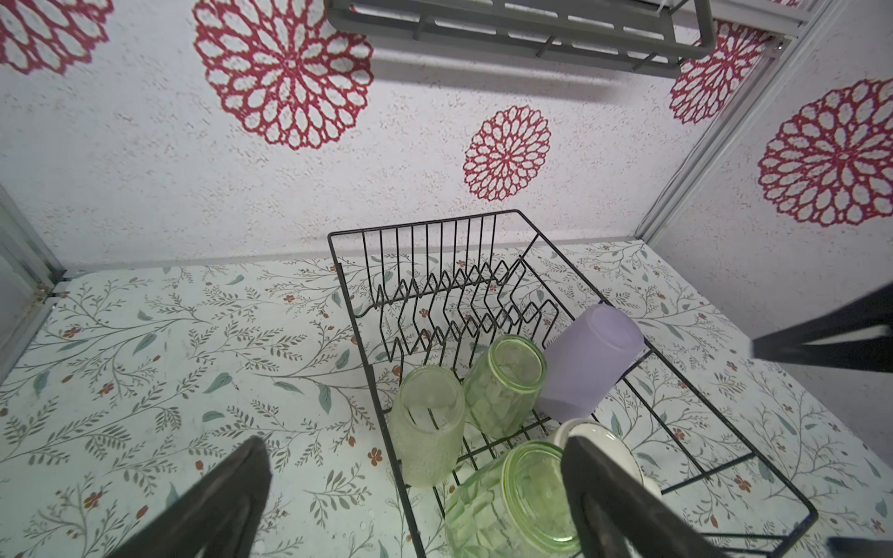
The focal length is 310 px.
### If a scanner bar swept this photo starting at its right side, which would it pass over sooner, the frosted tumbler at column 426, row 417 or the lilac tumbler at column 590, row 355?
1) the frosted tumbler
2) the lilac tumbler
2

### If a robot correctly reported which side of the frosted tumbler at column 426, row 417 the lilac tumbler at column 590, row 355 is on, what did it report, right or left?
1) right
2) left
1

